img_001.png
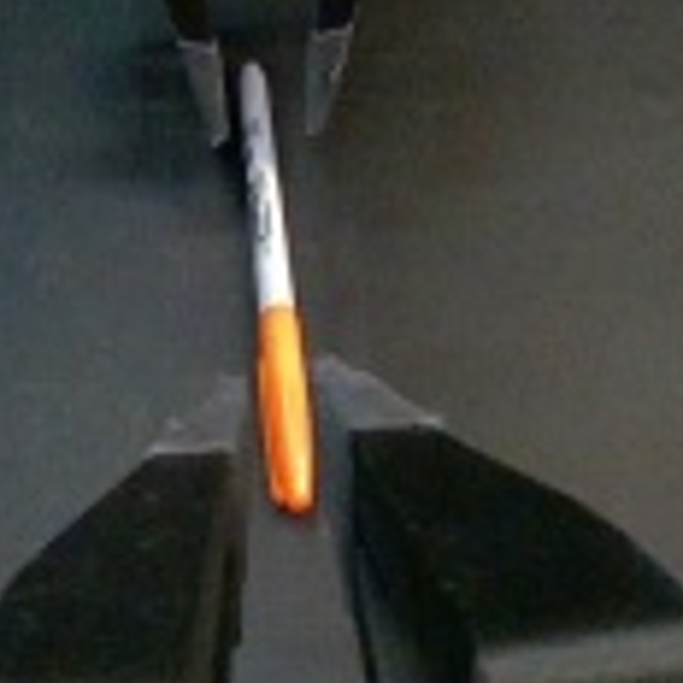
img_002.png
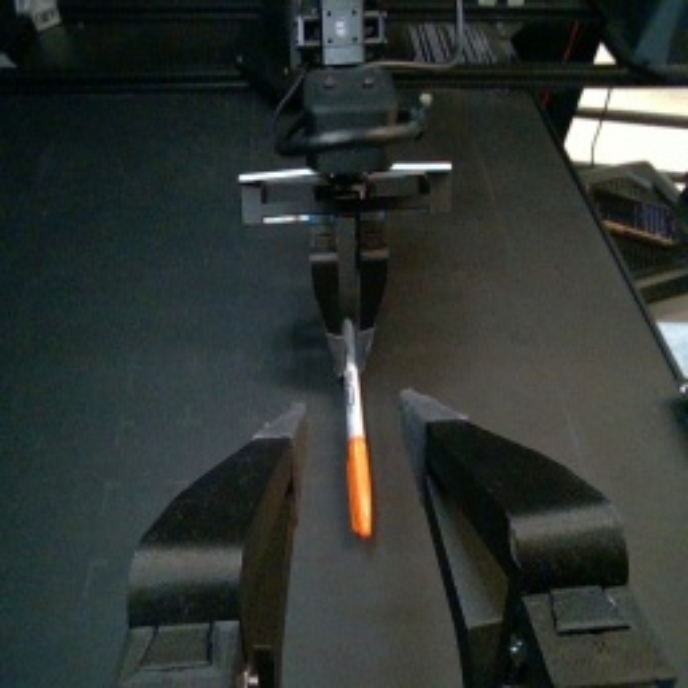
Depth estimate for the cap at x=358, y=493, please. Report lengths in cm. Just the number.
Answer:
30.0
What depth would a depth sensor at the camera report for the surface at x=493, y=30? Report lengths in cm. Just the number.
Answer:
69.8
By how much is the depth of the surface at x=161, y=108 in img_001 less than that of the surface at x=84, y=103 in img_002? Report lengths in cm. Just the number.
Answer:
19.6
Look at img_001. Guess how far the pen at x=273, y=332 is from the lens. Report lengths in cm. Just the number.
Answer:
30.9
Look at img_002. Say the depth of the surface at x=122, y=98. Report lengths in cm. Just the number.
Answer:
56.3
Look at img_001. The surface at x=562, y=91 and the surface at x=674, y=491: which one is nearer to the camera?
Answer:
surface at x=674, y=491
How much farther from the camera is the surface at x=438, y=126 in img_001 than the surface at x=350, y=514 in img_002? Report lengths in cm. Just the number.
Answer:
5.9
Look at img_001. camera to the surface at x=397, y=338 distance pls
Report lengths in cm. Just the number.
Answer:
33.0
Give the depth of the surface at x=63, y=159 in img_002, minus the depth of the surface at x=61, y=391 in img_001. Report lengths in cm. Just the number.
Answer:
18.8
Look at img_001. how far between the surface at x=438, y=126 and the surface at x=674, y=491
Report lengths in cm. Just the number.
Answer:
13.4
